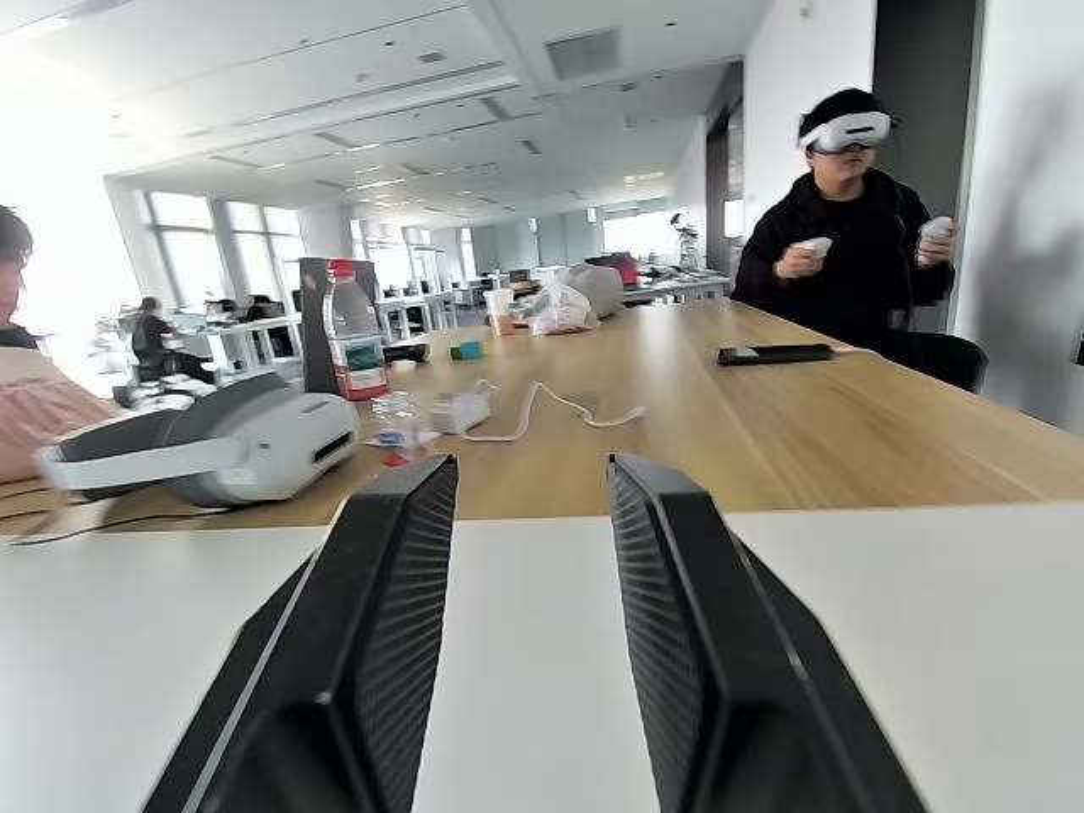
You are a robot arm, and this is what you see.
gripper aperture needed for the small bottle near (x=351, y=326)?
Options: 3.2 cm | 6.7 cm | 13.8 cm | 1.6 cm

6.7 cm

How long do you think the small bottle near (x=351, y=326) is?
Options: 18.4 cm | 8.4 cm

18.4 cm

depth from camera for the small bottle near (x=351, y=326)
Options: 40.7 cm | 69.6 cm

69.6 cm

